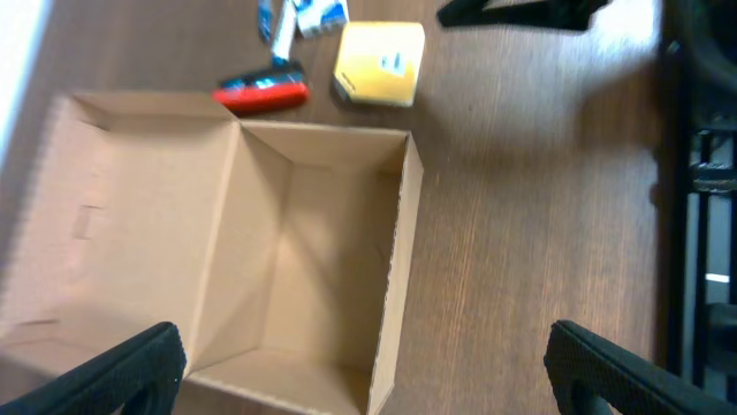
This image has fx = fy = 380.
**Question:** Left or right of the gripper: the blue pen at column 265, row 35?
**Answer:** Left, judging by the image.

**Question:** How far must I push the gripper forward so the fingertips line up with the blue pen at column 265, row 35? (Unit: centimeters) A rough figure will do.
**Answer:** Looks like 38 centimeters.

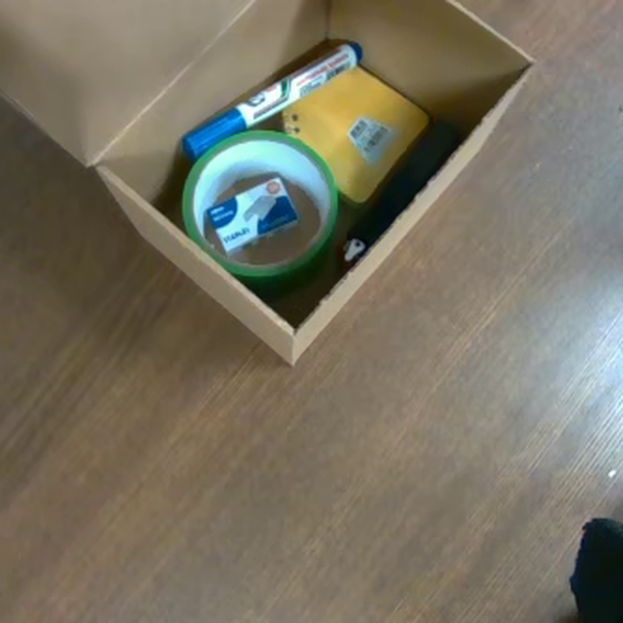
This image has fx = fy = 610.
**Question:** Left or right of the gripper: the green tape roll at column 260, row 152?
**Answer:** Left, judging by the image.

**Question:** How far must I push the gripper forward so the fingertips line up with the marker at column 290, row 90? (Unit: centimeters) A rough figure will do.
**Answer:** Looks like 33 centimeters.

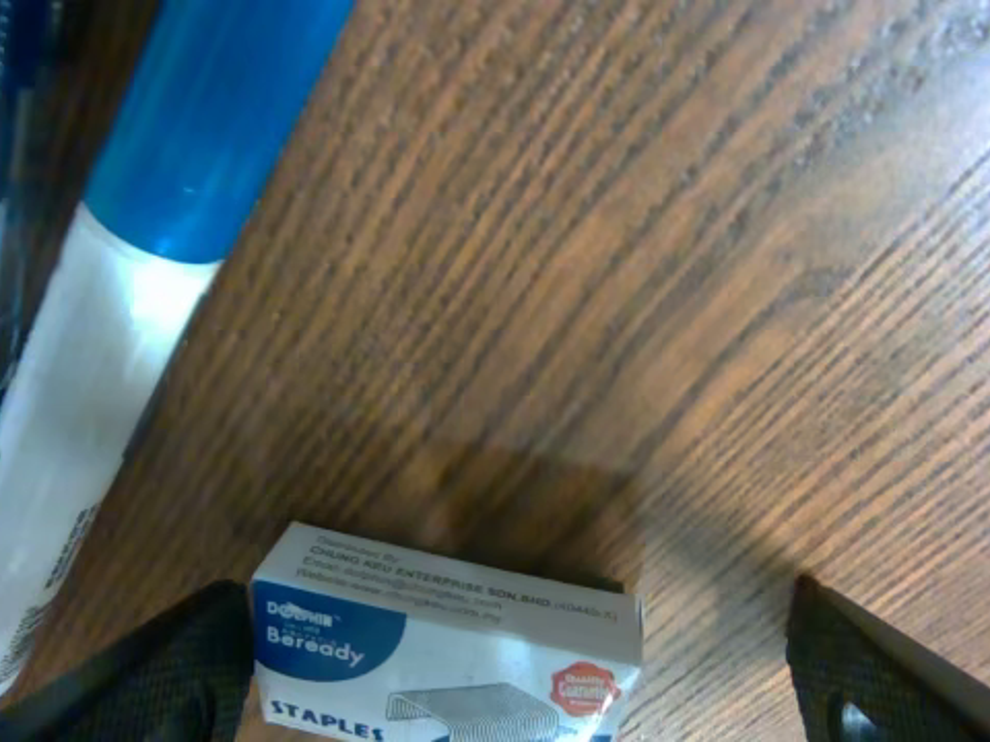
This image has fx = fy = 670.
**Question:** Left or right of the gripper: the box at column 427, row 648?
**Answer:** Left, judging by the image.

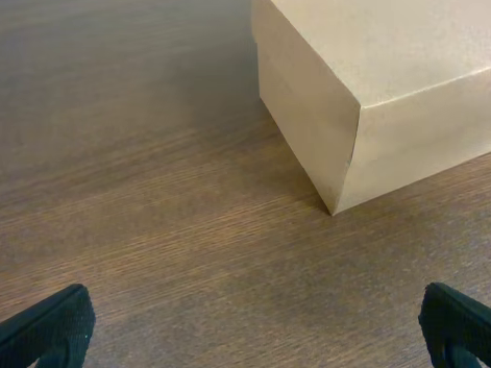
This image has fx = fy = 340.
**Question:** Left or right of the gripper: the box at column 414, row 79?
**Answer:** Right, judging by the image.

